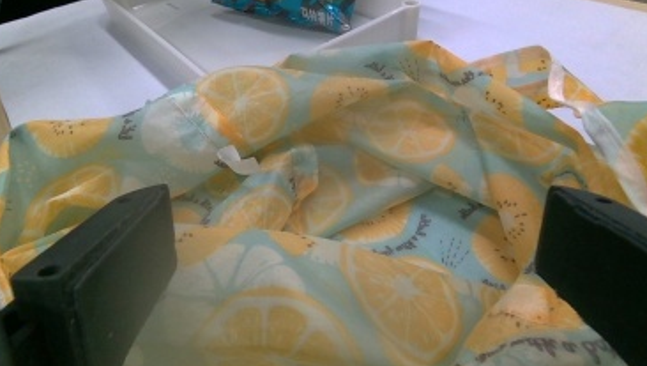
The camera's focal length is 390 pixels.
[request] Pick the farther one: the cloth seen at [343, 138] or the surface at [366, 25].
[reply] the surface at [366, 25]
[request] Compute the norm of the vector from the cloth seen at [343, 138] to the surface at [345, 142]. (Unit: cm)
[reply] 0.2 centimeters
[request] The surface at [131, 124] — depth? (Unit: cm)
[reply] 19.2 centimeters
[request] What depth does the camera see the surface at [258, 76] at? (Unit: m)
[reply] 0.205 meters
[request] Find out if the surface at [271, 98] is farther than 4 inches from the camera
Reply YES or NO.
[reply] YES
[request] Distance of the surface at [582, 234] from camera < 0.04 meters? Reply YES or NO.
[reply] NO
